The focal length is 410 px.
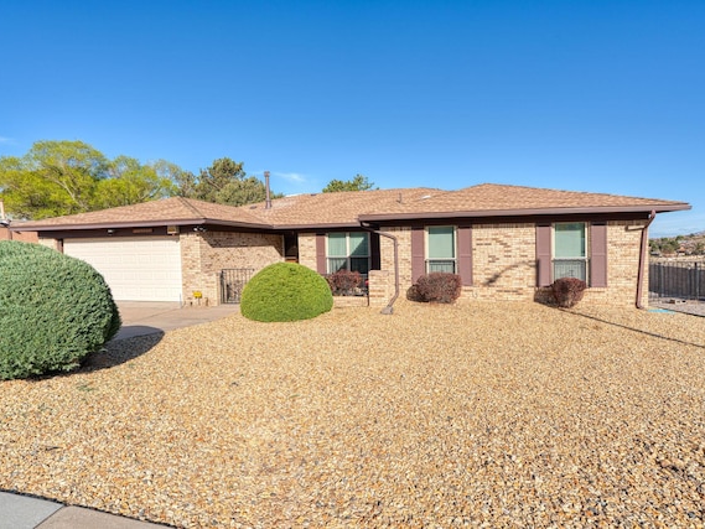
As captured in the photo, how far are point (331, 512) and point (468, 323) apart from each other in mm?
6577

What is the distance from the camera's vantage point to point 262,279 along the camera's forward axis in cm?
964

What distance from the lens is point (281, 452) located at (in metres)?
3.63

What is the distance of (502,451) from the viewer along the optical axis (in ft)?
11.5

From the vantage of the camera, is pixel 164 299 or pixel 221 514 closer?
pixel 221 514

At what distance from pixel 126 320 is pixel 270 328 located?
157 inches

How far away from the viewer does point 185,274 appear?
41.5ft

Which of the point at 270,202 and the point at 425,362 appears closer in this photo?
the point at 425,362

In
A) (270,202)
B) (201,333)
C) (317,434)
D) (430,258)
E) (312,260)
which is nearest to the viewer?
(317,434)

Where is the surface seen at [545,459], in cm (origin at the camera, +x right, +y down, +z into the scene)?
(158, 159, 336)

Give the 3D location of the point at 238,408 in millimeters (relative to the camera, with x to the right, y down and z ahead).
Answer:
(-1256, 1584, 4529)

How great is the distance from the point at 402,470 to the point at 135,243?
12.7 m

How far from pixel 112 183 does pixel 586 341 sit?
39.3 meters

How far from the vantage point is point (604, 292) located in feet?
35.8

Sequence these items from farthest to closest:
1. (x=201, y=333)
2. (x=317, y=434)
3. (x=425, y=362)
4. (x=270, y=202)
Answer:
1. (x=270, y=202)
2. (x=201, y=333)
3. (x=425, y=362)
4. (x=317, y=434)

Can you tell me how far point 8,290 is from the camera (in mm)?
4608

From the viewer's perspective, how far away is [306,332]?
8.08 m

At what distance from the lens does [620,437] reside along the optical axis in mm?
3694

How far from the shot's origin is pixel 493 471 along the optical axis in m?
3.21

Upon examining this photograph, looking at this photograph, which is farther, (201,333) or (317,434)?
(201,333)

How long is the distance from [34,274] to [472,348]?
6.26 meters

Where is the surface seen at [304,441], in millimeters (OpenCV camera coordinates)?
(-448, 1643, 3814)

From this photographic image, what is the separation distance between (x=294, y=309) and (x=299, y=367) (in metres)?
3.40
